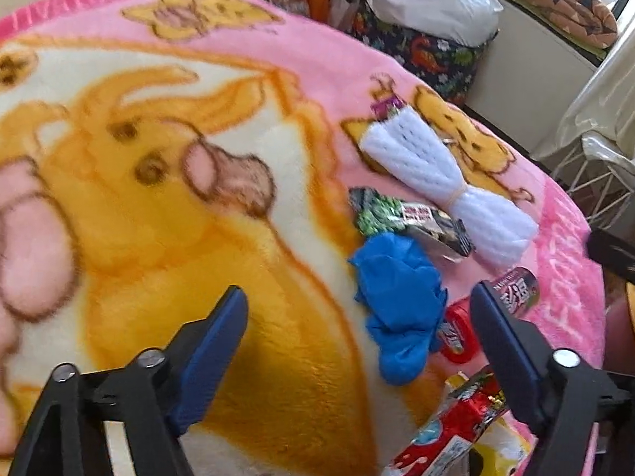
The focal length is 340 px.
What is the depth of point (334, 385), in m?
0.134
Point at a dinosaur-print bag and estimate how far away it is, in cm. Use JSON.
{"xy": [441, 63], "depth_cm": 103.9}
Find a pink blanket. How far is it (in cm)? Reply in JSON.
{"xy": [134, 147], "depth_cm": 18.6}
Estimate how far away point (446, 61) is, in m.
1.032
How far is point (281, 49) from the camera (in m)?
0.353
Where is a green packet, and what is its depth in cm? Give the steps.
Pixel: (377, 214)
Endpoints: (352, 209), (466, 232)
Size in pixels = sqrt((466 - 352)^2 + (232 - 209)^2) = 116 px
Physical size: about 7.3 cm
Distance = focal length * physical size / size in pixels = 340 * 7.3 / 116 = 21.4 cm
